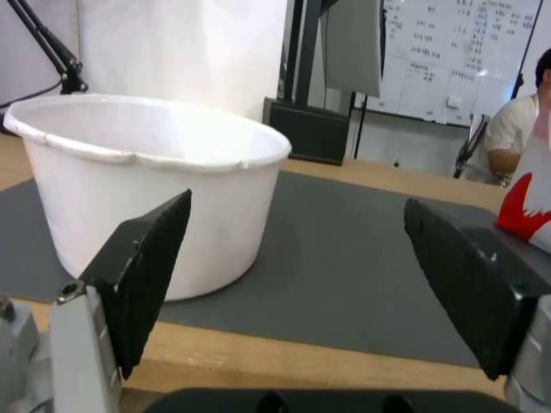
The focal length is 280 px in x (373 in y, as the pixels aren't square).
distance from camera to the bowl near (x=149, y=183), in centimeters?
Roughly 18.1 cm from the viewpoint.
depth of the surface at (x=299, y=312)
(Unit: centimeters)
Somewhere near 25.1 cm.
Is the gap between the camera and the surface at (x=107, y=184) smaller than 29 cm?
Yes
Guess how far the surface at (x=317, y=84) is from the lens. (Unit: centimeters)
Depth: 274.6 cm.
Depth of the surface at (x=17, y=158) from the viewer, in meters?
0.412 m or so.
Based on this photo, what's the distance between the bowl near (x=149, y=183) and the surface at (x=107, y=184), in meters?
Around 0.027 m.
